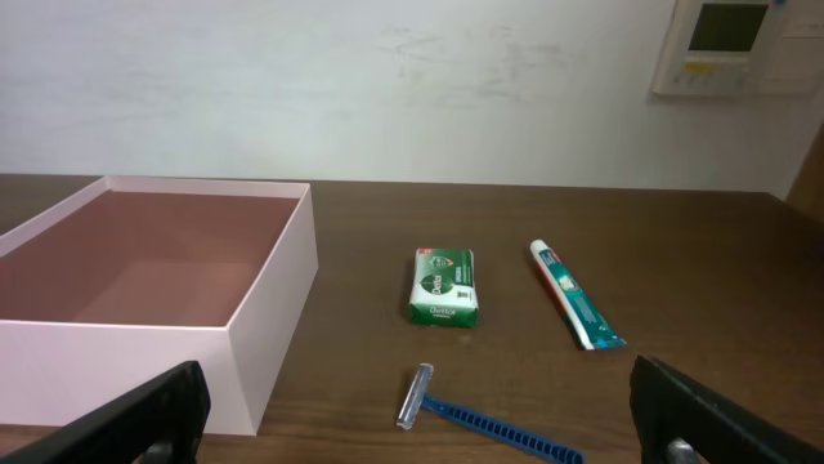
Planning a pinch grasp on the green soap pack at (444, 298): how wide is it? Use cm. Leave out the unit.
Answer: 5.2
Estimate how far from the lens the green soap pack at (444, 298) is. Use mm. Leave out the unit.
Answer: 347
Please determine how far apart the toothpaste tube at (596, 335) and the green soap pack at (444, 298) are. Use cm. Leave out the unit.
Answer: 12.6
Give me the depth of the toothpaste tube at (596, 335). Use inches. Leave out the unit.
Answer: 13.2
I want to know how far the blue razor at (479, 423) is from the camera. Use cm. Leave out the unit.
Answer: 27.0
